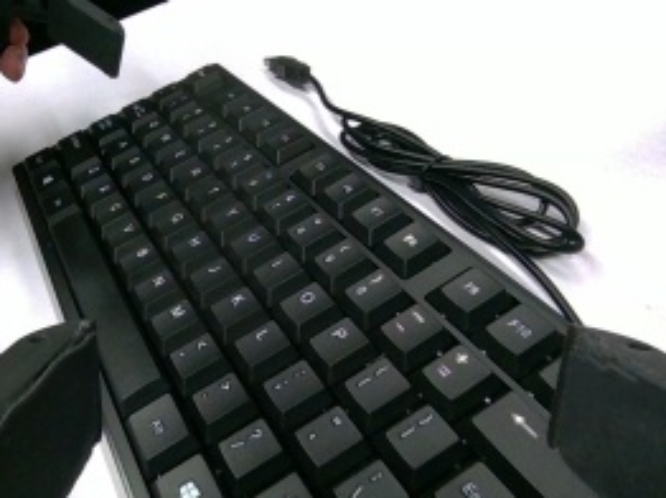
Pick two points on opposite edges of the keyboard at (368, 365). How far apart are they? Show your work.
True size: about 13.1 cm
Edge pixels: (119, 467), (538, 297)
Size in pixels = sqrt((538 - 119)^2 + (467 - 297)^2) = 452 px
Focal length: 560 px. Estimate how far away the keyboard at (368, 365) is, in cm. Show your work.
Distance from the camera = focal length * true size / size in pixels = 560 * 13.1 / 452 = 16.2 cm
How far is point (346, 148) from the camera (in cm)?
25.4
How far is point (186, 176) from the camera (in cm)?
24.2
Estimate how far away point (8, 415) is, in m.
0.065
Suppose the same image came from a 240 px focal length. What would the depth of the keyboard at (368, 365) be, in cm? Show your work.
Distance from the camera = focal length * true size / size in pixels = 240 * 13.1 / 452 = 7.0 cm
